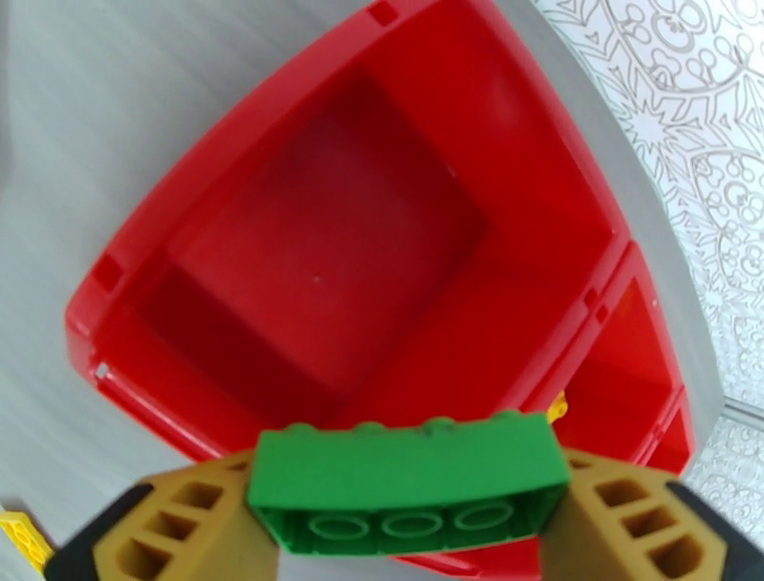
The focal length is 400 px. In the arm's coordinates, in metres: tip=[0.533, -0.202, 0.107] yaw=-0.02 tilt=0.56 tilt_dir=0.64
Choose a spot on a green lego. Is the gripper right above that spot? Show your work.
Green lego: at (407, 478)
Spot straight below the gripper: (408, 475)
Error right in the picture ≈ -0.010 m
Error up in the picture ≈ 0.016 m
Picture right, in the arm's axes = (cos(yaw), sin(yaw)) = (cos(-0.02), sin(-0.02)) = (1.000, -0.020)
Picture up, in the arm's axes = (-sin(yaw), cos(yaw)) = (0.020, 1.000)
Move = error right * picture right + error up * picture up = -0.010 * (1.000, -0.020) + 0.016 * (0.020, 1.000) = (-0.010, 0.016) m
New position = tip + move = (0.533, -0.202) + (-0.010, 0.016) = (0.523, -0.186) m
Length of the move = sqrt((-0.010)^2 + 0.016^2) = 0.019 m
Lined up (within 0.02 m)? 0.019 < 0.02, so yes
